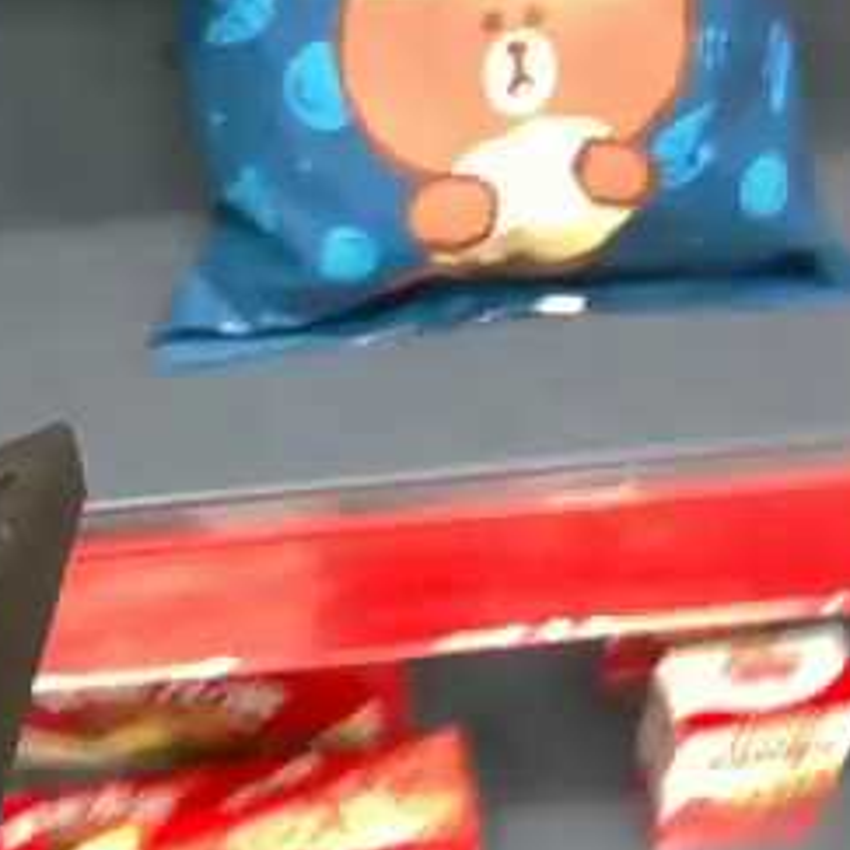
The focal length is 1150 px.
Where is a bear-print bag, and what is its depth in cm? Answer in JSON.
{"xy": [494, 68], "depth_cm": 27.4}
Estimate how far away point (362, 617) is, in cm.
30.1
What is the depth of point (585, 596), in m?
0.302
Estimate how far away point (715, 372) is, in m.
0.311
